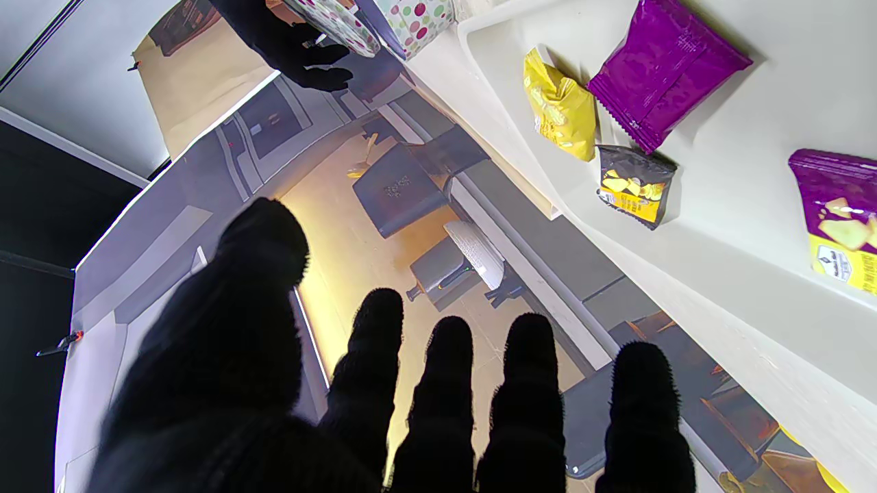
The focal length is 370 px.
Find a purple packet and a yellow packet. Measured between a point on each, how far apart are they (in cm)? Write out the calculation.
Purple packet: pixel (671, 62), depth ≈ 17.5 cm
Yellow packet: pixel (562, 101), depth ≈ 26.6 cm
Gap in the image plane ≈ 2.6 cm
Depth gap = 26.6 − 17.5 = 9.1 cm
Distance = √(gap in the image plane² + depth gap²) = √(2.6² + 9.1²) = 9.5 cm
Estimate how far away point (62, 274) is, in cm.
200.4
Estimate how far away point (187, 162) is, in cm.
107.0
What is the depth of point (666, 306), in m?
0.453
